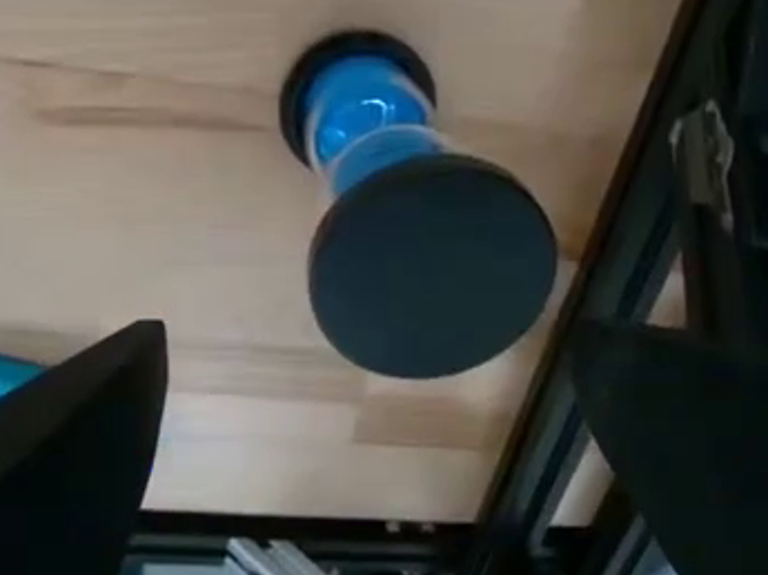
the black frame rail left-right relation to gripper: right
forward end effector travel left to the black frame rail (millimeters): 115
the blue hourglass target offset from fingertips (millimeters): right: 4, up: 15, forward: 19
